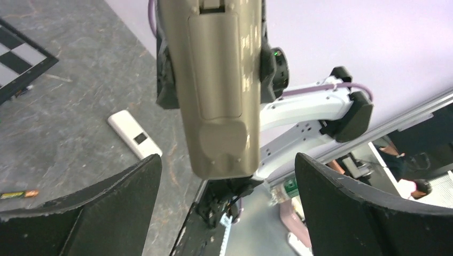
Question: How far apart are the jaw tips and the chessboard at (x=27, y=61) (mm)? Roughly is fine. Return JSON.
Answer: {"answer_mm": 436}

